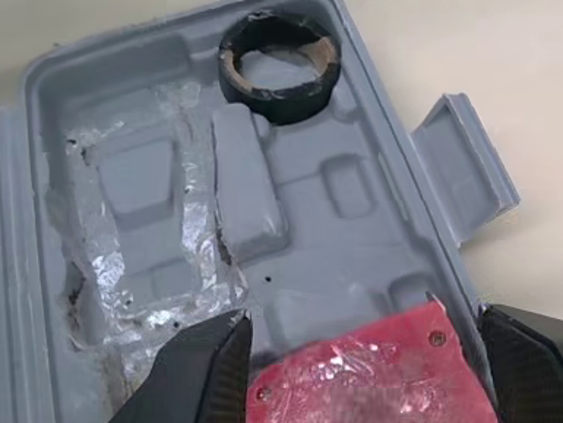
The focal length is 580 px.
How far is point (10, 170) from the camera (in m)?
0.194
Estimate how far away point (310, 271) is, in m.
0.174
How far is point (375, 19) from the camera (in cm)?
23.0
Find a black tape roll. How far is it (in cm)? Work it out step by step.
Pixel: (263, 30)
Edge pixels: (221, 41), (332, 87)
Apparent span = √((332 − 221)² + (87 − 41)²) = 120 px
Actual span ≈ 4.3 cm
Depth = focal length × actual span ÷ apparent span = 580 × 4.3 ÷ 120 = 20.8 cm
